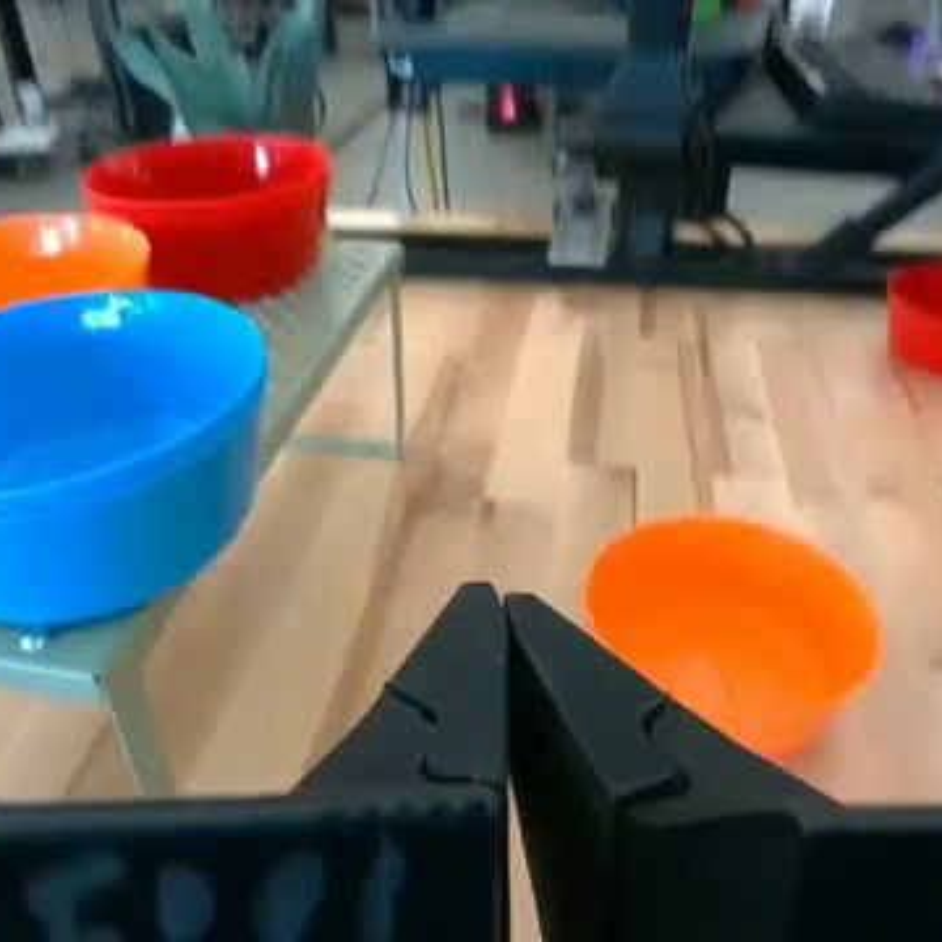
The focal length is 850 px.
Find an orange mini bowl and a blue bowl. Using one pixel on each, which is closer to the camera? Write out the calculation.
Orange mini bowl: pixel (731, 613), depth ≈ 42.1 cm
Blue bowl: pixel (35, 446), depth ≈ 26.9 cm
Compare the depths: 26.9 < 42.1
Answer: blue bowl
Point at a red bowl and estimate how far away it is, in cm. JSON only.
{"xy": [231, 174], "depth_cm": 45.5}
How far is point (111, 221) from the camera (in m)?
0.349
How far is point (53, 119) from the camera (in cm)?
471.1
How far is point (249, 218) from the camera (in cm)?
39.3
